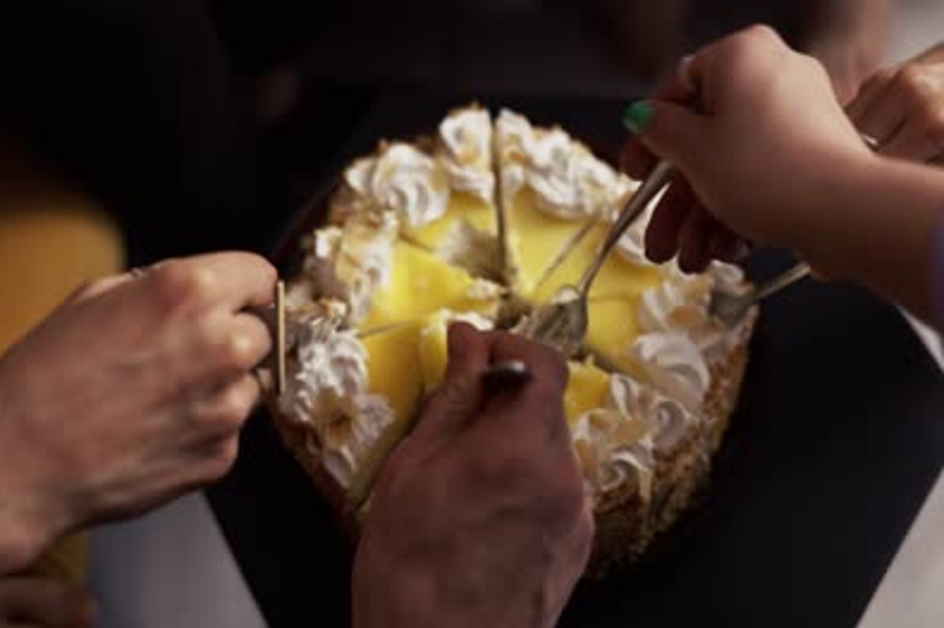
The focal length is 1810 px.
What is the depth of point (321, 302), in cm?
94.4
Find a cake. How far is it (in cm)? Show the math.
Pixel: (495, 273)
Edges: (304, 244), (734, 402)
Apparent size = √((734 − 304)² + (402 − 244)²) = 458 px
Actual size ≈ 24.0 cm
Depth = focal length × actual size / apparent size = 1810 × 24.0 / 458 = 94.8 cm
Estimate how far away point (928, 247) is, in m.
0.666
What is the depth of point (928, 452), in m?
0.970
